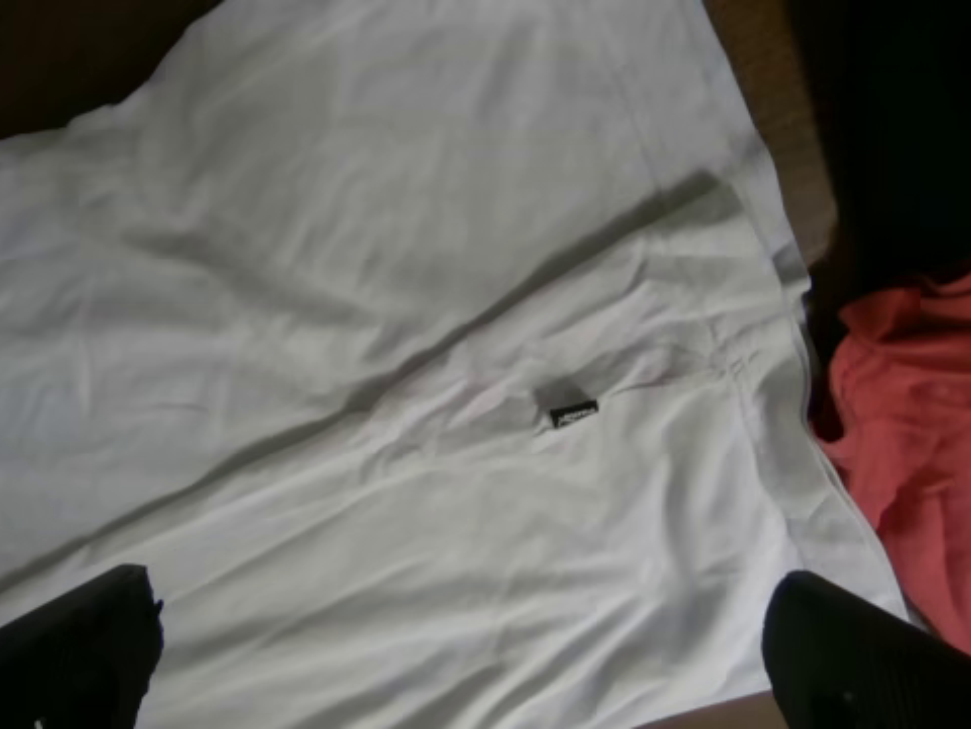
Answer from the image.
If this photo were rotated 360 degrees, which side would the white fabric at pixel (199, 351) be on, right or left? left
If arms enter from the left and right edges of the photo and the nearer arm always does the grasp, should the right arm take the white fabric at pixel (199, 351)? no
